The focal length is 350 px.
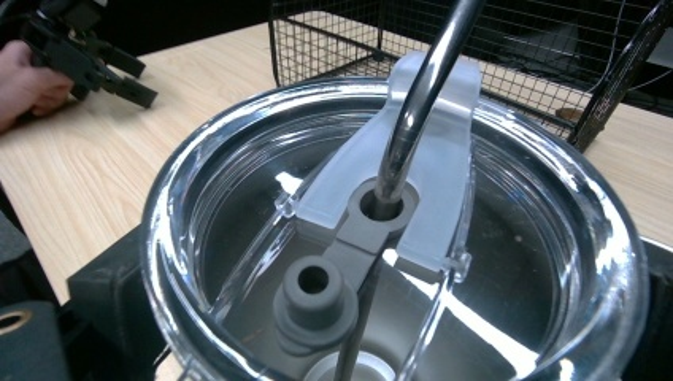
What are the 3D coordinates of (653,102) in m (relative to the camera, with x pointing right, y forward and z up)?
(1.449, 1.566, 0.401)

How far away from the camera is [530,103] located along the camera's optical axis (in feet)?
1.463

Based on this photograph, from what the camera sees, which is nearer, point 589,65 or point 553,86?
point 553,86

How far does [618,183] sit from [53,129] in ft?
1.936

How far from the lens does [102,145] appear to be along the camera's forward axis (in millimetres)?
361

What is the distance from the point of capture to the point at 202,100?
1.438ft

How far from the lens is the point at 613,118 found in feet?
1.379

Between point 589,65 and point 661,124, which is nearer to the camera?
point 661,124

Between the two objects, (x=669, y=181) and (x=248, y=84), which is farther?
(x=248, y=84)

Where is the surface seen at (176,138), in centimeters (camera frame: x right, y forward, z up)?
(-17.2, 37.3, 5.5)

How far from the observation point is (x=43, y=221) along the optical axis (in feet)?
0.916

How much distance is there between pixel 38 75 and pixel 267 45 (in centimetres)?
32.5

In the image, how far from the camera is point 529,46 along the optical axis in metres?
1.963

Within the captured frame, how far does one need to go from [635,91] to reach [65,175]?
213.2cm

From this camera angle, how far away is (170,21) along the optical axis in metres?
1.233

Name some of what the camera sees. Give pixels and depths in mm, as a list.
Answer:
- metal straw [419,96]: 64 mm

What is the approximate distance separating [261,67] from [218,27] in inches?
41.81

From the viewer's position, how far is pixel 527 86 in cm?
48.3
